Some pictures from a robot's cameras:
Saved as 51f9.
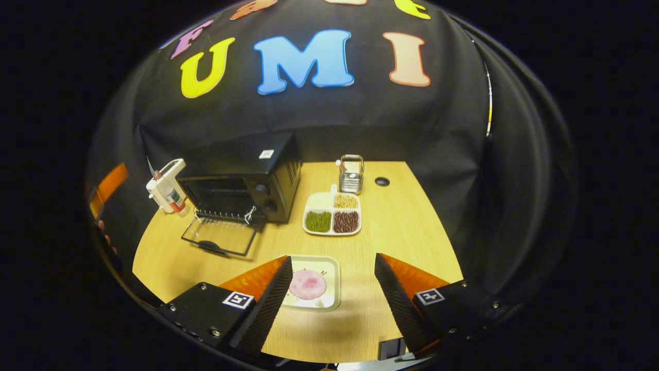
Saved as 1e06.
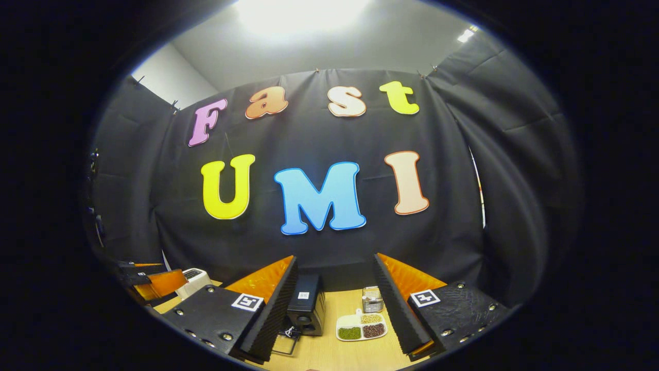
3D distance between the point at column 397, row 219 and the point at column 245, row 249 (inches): 26.2
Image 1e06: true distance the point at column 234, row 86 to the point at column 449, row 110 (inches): 55.0
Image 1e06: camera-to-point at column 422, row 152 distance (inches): 24.9
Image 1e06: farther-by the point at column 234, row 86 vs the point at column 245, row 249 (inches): 8.1
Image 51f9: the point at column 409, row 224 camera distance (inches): 16.0
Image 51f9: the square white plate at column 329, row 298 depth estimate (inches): 10.5
